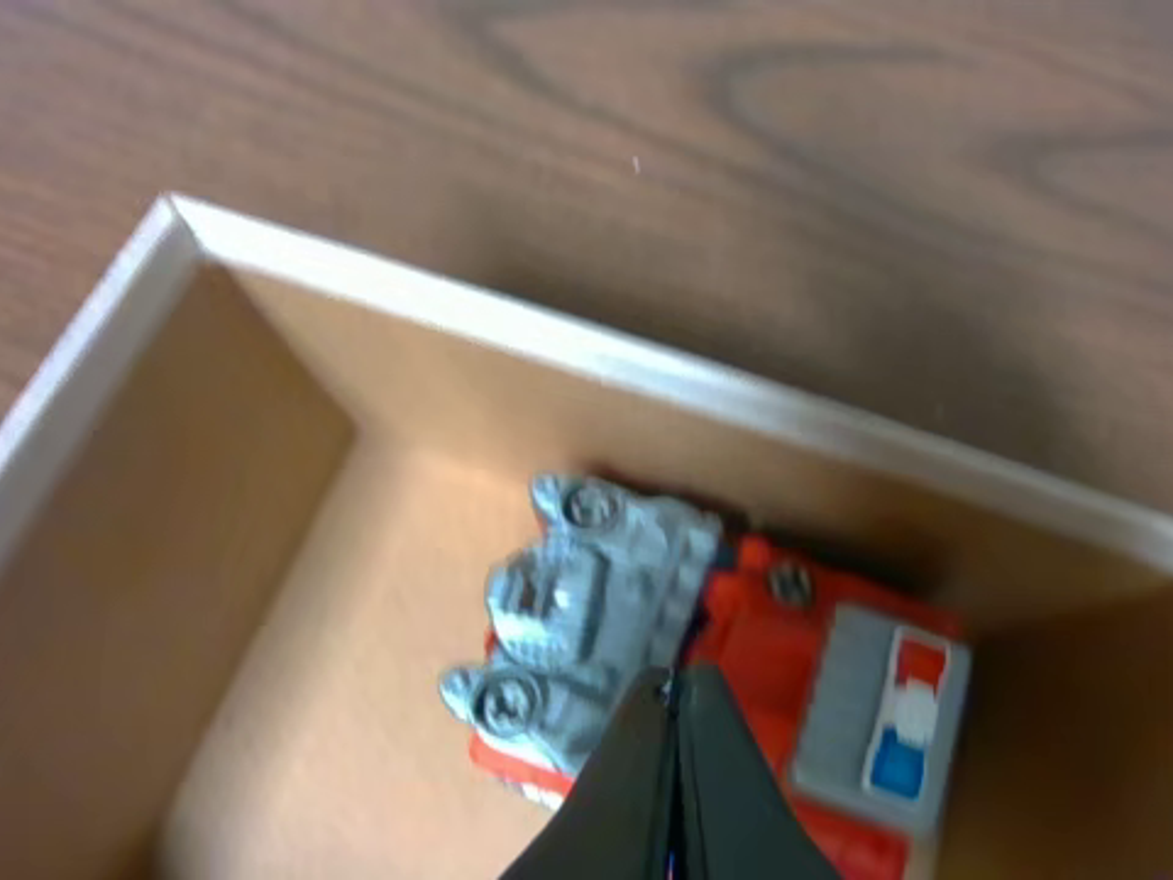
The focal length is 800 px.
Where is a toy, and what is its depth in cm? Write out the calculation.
Position in the image: (643, 590)
Opposite edges: (492, 619), (953, 738)
Apparent span = sqrt((953 - 492)^2 + (738 - 619)^2) = 476 px
Physical span: about 8.3 cm
Depth = focal length * physical span / apparent span = 800 * 8.3 / 476 = 13.9 cm
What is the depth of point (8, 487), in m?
0.114
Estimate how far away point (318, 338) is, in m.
0.160
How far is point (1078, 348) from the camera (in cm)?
24.8
